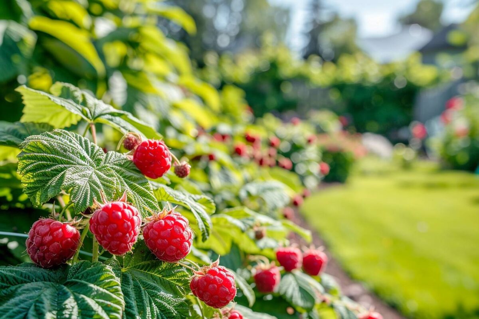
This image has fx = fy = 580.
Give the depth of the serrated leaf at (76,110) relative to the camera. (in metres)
0.267
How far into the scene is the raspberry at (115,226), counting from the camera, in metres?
0.214
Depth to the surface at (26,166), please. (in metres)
0.223
